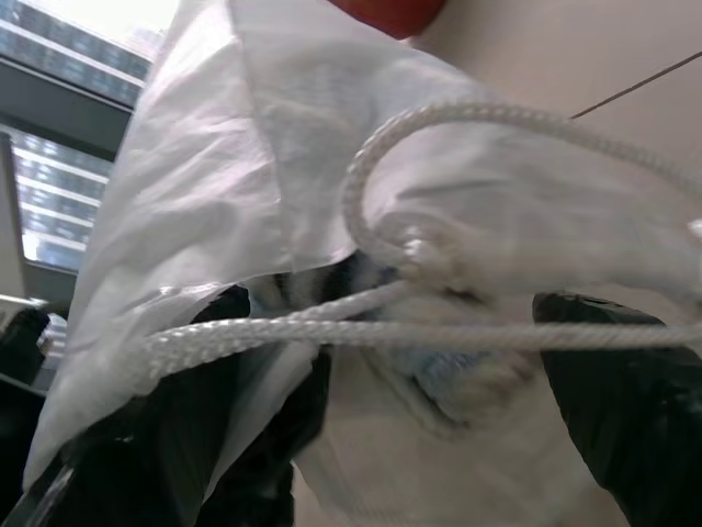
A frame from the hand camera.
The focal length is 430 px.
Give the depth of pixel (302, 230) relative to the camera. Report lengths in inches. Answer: 3.1 inches or so.
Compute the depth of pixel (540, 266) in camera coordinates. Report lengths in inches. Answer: It's 2.9 inches away.
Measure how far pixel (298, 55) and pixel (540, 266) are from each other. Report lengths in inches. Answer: They're about 3.3 inches apart.
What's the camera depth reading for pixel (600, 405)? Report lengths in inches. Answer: It's roughly 2.8 inches from the lens.
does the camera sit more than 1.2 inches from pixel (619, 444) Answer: Yes
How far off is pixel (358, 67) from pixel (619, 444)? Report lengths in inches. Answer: It comes to 4.0 inches.
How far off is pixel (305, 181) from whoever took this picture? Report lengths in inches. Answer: Depth: 3.5 inches.
